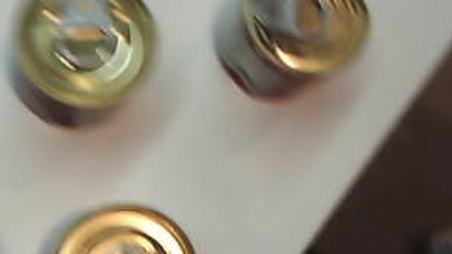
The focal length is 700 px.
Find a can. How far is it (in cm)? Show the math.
Pixel: (87, 34)
Opposite edges: (14, 48), (153, 48)
Size in pixels = 153 − 14 = 139 px
Real size ≈ 5.2 cm
Depth = focal length × real size ÷ size in pixels = 700 × 5.2 ÷ 139 = 26.2 cm
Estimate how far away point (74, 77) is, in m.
0.258
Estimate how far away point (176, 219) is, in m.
0.294
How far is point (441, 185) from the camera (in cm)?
116.8
